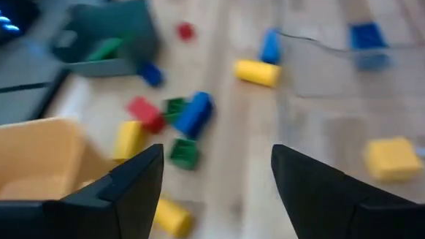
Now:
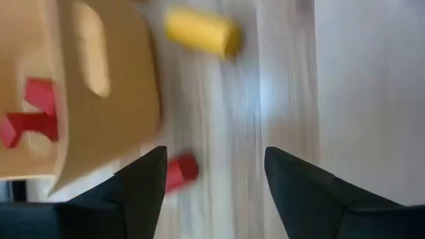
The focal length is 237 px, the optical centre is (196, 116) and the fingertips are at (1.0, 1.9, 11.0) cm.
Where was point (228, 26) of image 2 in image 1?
[184, 216]
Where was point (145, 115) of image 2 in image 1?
out of view
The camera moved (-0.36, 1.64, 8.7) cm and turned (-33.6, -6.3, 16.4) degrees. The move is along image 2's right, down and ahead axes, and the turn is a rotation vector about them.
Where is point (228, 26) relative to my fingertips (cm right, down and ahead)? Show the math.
In image 1: (184, 216)
Lens distortion: small
With the camera's turn undone = (184, 216) rotated by (33.6, 6.3, -16.4) degrees = (218, 69)
Parallax in y = 69 - 26 = 43 px
Pixels from centre = 69 - 116 = -47 px
Depth = (focal length * move down - pixels from centre * move ahead) / parallax = (237 * 1.64 - (-47) * 8.7) / 43 = (388.68 - (-408.9)) / 43 = 797.58 / 43 = 18.5 cm
Right of the camera = (x - centre x) * depth / focal length = (228 - 196) * 18.5 / 237 = 2.5 cm
Down from the camera = (y - centre y) * depth / focal length = (26 - 116) * 18.5 / 237 = -7.0 cm
From the fingertips = (right, down, depth) - fingertips = (2.5, -7.0, 18.5) - (1.0, 1.9, 11.0) = (1.5, -8.9, 7.5) cm
Between the fingers? no
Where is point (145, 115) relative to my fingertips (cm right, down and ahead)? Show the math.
In image 1: out of view, so can't triangulate
Depth ~ 22.4 cm
Right of the camera = (x - centre x) * depth / focal length = (145 - 196) * 22.4 / 237 = -4.8 cm
Down from the camera = (y - centre y) * depth / focal length = (115 - 116) * 22.4 / 237 = -0.1 cm
From the fingertips = (right, down, depth) - fingertips = (-4.8, -0.1, 22.4) - (1.0, 1.9, 11.0) = (-5.8, -2.0, 11.4) cm
Between the fingers? no
